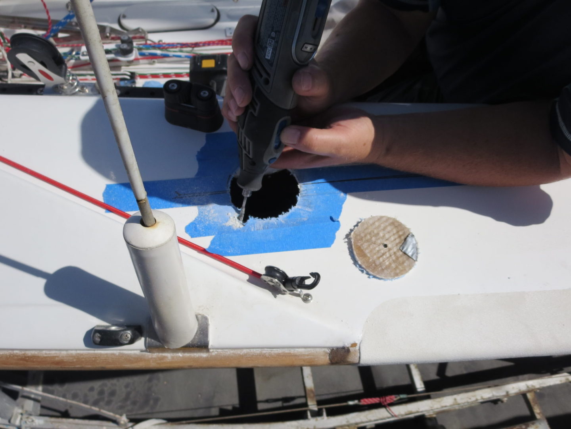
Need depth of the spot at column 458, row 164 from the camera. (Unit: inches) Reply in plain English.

The spot at column 458, row 164 lies at roughly 27.2 in from the camera.

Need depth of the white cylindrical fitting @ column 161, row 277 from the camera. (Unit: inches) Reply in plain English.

The white cylindrical fitting @ column 161, row 277 lies at roughly 17.9 in from the camera.

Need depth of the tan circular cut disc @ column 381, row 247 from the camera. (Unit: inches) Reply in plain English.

The tan circular cut disc @ column 381, row 247 lies at roughly 26.2 in from the camera.

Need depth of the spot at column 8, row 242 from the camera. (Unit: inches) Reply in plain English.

The spot at column 8, row 242 lies at roughly 24.4 in from the camera.

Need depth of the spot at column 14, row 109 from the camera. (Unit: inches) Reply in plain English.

The spot at column 14, row 109 lies at roughly 28.5 in from the camera.

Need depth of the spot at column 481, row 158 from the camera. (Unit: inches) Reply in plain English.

The spot at column 481, row 158 lies at roughly 26.9 in from the camera.

